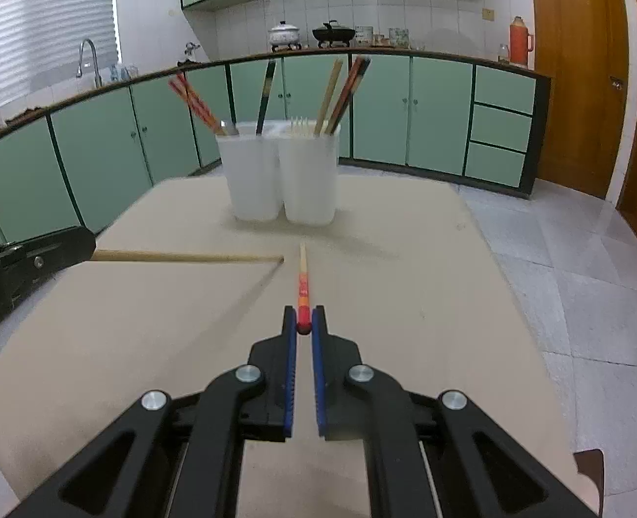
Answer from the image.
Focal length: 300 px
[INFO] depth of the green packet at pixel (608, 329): No green packet in view.
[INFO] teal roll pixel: Teal roll not visible.
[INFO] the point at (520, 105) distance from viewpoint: 123 centimetres.
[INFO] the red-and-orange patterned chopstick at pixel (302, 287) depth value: 15 centimetres.
